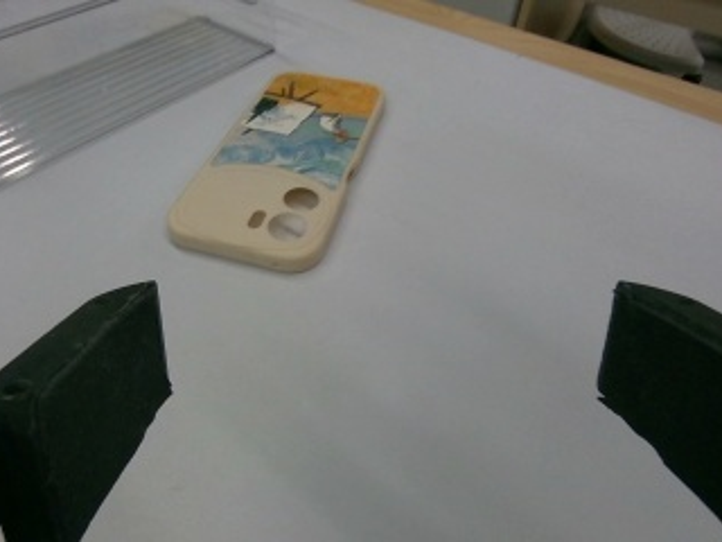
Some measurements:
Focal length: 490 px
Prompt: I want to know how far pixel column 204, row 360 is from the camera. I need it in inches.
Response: 7.8

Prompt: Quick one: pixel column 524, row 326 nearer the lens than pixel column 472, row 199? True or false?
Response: true

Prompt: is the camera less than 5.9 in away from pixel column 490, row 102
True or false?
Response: false

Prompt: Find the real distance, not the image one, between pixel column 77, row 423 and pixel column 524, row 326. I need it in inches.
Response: 7.6

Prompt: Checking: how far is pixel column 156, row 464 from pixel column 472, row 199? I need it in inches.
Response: 7.9

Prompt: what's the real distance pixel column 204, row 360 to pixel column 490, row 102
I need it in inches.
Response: 10.2

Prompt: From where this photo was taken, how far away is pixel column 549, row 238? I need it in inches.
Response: 10.1

